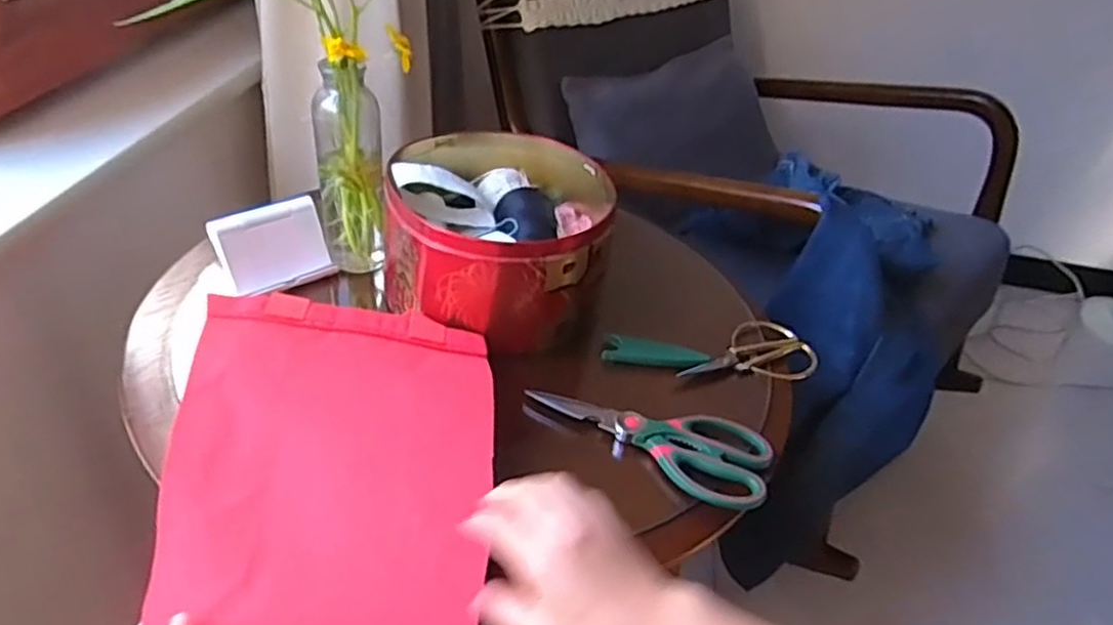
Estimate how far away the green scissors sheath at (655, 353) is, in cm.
65.1
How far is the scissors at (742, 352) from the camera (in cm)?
66.1
